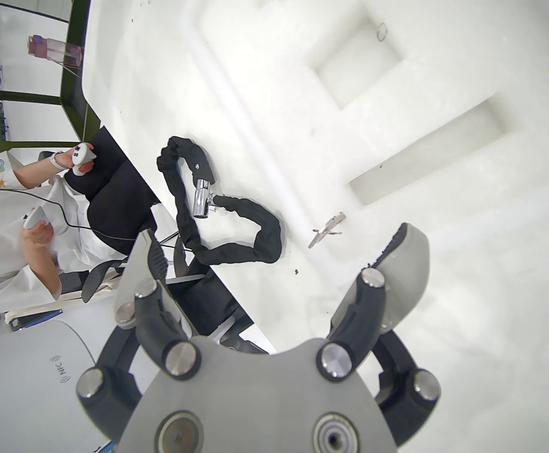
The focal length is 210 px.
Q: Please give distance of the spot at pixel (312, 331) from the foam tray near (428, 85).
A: 27.1 cm
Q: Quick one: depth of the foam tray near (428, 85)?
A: 11.5 cm
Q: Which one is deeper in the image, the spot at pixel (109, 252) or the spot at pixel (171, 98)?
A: the spot at pixel (109, 252)
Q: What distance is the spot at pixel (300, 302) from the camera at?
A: 25.8 cm
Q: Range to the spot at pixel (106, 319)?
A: 33.2 cm
